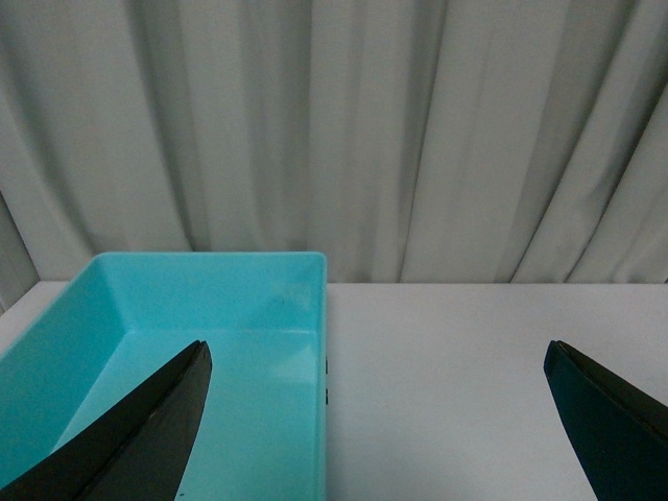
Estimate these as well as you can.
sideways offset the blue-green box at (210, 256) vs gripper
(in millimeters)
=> Left 137 mm.
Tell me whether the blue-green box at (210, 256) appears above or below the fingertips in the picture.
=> Above.
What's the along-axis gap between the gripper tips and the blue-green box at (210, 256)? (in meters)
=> Approx. 0.299 m.
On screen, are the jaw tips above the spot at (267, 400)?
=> Yes.
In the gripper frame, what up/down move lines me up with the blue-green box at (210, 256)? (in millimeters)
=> Down 147 mm.
